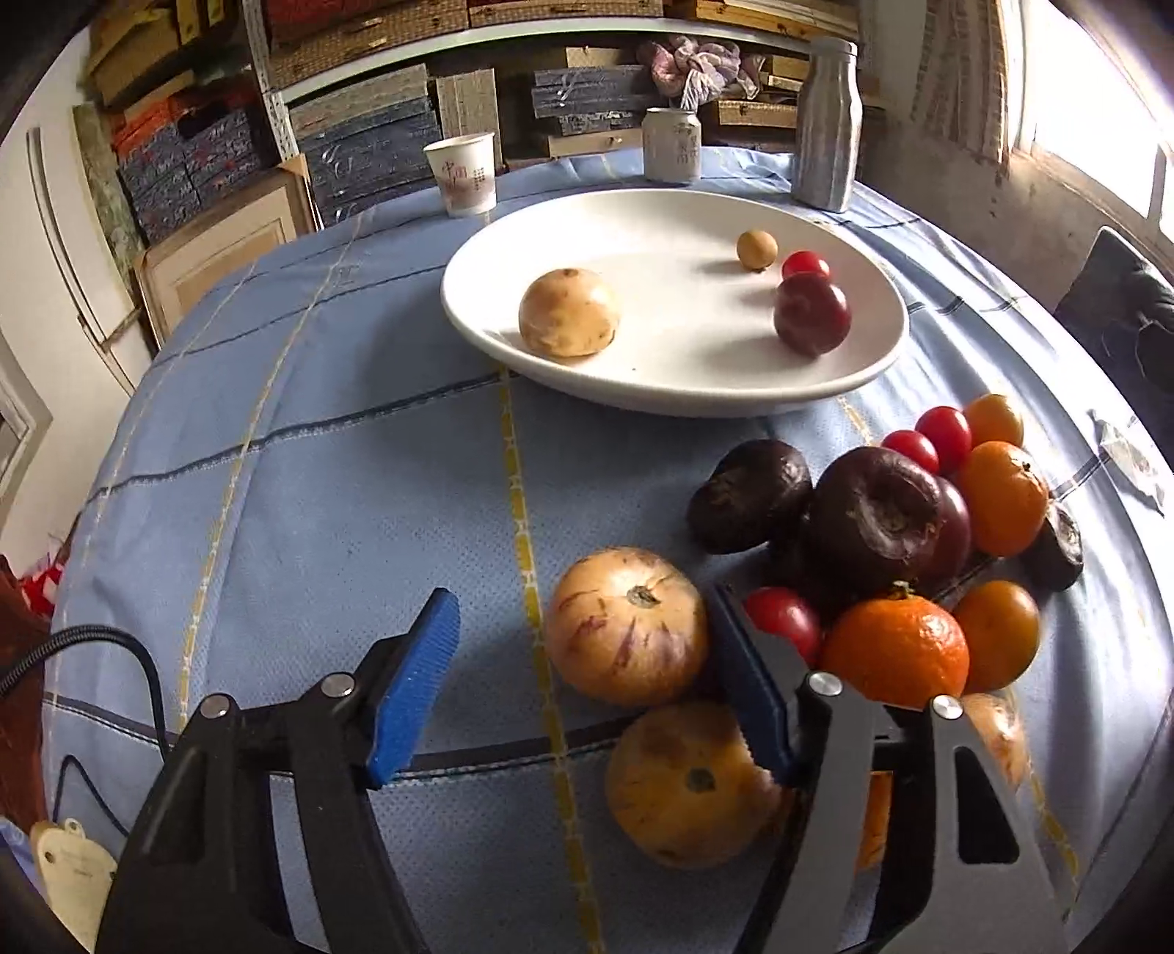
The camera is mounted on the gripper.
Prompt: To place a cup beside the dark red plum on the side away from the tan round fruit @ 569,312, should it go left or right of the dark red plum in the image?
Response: right

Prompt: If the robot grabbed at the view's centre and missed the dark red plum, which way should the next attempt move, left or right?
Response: right

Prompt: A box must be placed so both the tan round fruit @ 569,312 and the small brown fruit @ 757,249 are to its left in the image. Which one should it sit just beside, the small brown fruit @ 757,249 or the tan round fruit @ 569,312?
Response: the small brown fruit

